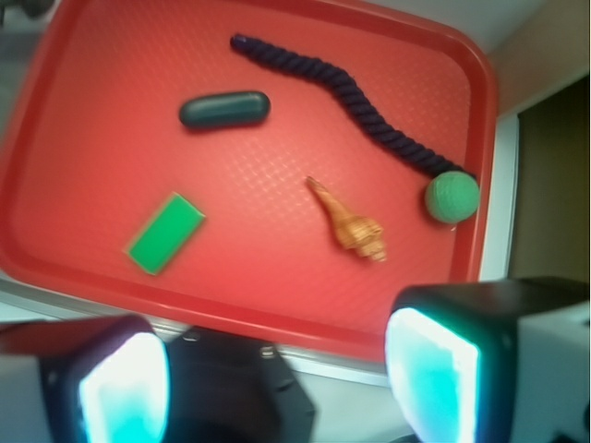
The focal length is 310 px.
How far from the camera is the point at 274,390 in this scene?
218 mm

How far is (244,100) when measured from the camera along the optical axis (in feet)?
0.77

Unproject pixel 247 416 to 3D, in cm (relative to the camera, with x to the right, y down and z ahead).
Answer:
(-2.1, 12.1, 18.8)

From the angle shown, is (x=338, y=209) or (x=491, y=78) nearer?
(x=338, y=209)

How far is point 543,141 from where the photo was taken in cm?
25.1

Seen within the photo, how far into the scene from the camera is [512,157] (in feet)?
0.91

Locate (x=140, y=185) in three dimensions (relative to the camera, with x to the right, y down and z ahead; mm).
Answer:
(-113, -33, 243)

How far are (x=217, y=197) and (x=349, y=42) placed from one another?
18.3 cm

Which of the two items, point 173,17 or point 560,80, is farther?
point 173,17

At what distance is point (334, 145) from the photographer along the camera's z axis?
257 millimetres

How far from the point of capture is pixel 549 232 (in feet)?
0.77

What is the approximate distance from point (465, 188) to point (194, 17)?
0.27 m

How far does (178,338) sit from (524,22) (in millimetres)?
384

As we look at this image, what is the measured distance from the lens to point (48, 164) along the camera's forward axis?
0.24 m

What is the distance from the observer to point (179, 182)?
0.25 meters

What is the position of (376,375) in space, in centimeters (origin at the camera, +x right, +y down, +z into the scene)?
(7.9, 12.3, 24.5)

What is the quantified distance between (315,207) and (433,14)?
0.21 metres

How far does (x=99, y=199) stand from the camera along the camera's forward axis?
24.0 centimetres

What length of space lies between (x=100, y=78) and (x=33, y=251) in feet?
0.51

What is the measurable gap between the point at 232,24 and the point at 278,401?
0.31 metres

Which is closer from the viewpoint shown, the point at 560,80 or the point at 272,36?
the point at 560,80
